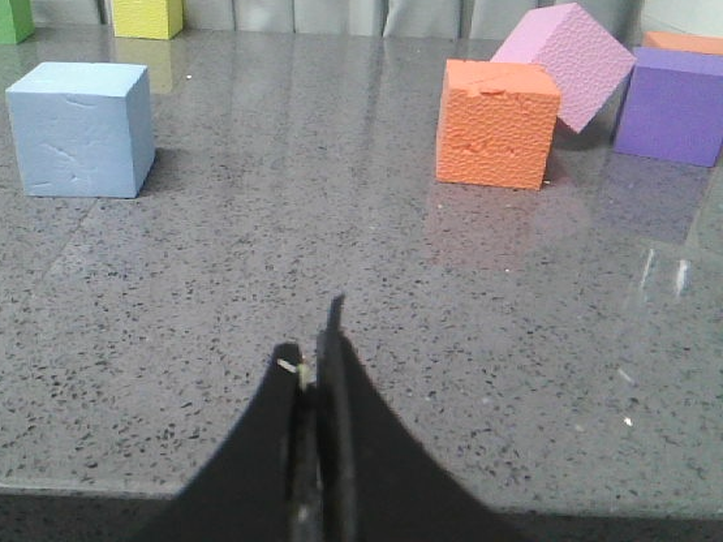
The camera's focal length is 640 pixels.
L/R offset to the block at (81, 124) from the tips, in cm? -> left 11.9
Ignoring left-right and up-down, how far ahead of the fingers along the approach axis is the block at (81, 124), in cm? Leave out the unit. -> 23.1
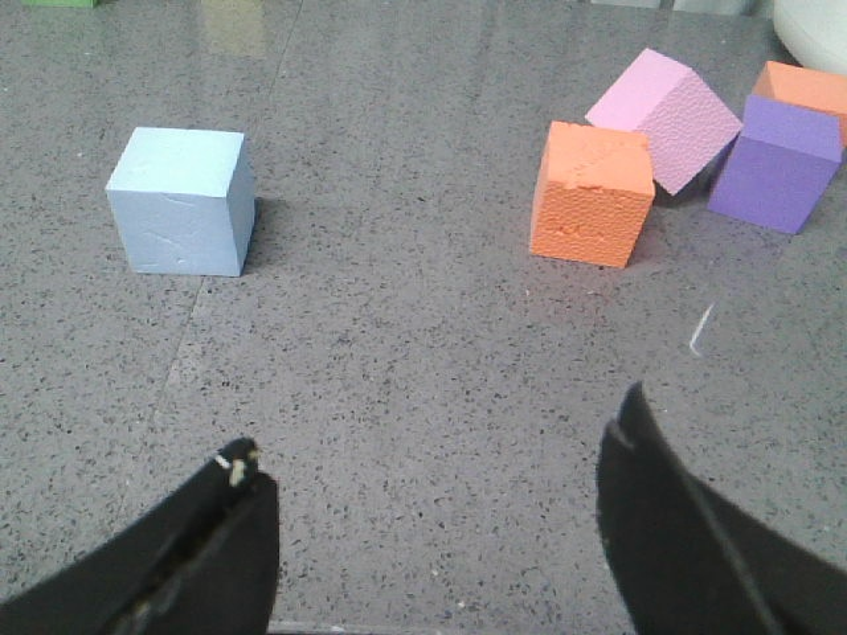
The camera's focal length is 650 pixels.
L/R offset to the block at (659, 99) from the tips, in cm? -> right 14.1
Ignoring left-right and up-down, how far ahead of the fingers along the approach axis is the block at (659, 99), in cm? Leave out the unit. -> 32.2
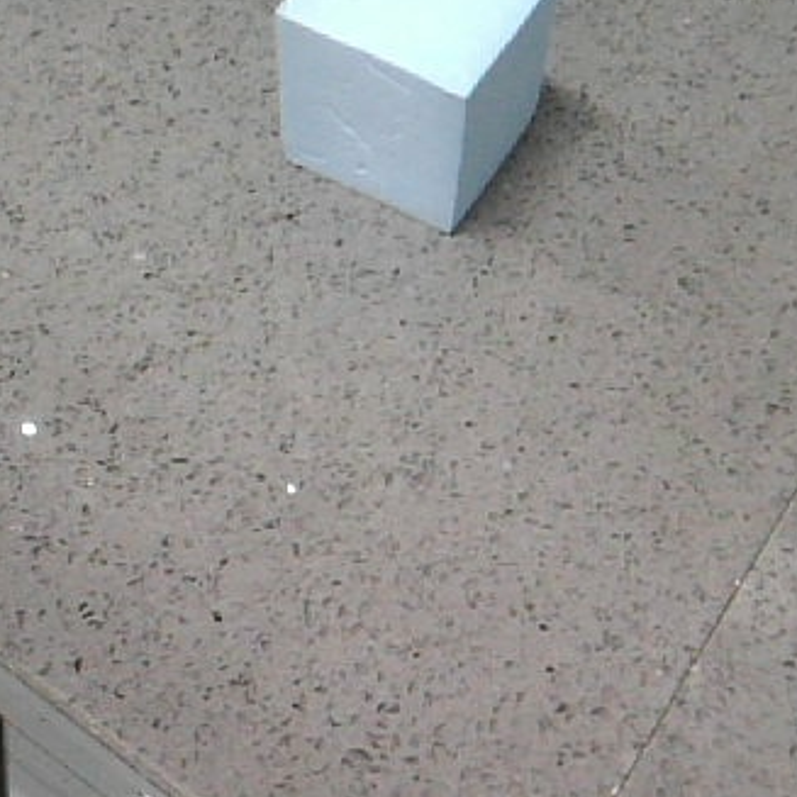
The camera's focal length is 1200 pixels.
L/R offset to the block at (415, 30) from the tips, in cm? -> right 0.7
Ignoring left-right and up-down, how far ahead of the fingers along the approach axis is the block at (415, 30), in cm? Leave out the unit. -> 23.9
